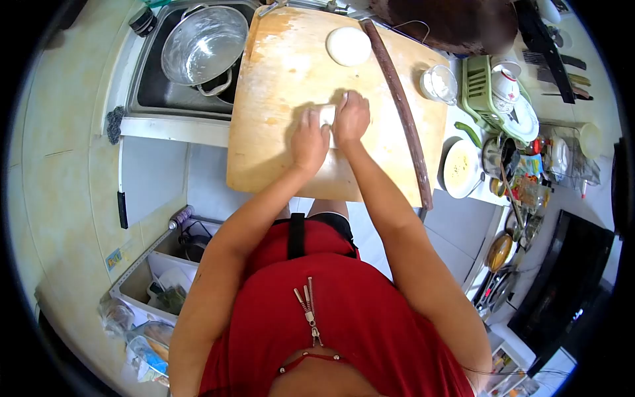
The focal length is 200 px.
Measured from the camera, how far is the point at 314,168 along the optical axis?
41.5 cm

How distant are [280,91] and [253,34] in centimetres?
18.4

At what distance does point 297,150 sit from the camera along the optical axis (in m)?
0.412

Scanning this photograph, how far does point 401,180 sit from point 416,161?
0.073 meters

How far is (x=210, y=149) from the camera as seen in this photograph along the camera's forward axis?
1140 mm

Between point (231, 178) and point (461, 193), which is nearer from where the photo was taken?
point (231, 178)

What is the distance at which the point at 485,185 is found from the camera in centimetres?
66.0

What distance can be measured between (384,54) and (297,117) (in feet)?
0.942

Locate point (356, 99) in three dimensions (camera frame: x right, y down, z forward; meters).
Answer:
(0.083, -0.191, 0.405)

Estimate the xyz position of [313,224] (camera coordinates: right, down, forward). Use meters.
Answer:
(-0.010, 0.084, 0.455)

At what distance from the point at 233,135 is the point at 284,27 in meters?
0.311

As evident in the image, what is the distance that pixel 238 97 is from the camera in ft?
1.421

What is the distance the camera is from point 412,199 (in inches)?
22.85

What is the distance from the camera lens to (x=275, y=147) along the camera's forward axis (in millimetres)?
480

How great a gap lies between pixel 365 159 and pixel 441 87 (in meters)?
0.368

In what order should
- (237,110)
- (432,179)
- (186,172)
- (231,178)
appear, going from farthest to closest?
1. (186,172)
2. (432,179)
3. (231,178)
4. (237,110)

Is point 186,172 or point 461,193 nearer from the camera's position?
point 461,193

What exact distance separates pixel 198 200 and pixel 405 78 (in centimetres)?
134.8

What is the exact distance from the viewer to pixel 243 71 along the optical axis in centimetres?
41.6

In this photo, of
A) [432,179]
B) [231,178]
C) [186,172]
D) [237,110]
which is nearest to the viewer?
[237,110]

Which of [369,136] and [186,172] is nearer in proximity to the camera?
[369,136]

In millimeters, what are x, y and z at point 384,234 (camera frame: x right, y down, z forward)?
(123, 86, 356)

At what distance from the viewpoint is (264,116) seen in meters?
0.456
